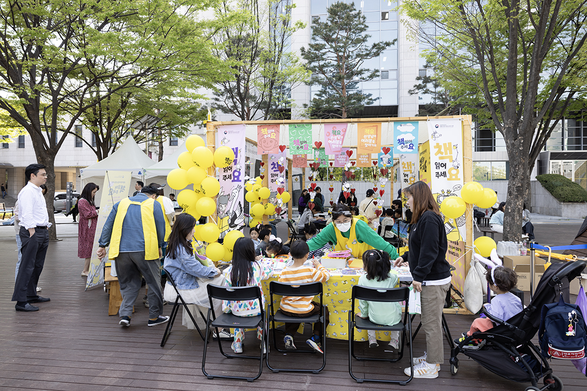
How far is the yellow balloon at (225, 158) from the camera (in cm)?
514.5
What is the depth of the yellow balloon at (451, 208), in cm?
445.3
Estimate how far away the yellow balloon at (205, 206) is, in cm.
496.1
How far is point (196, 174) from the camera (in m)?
5.004
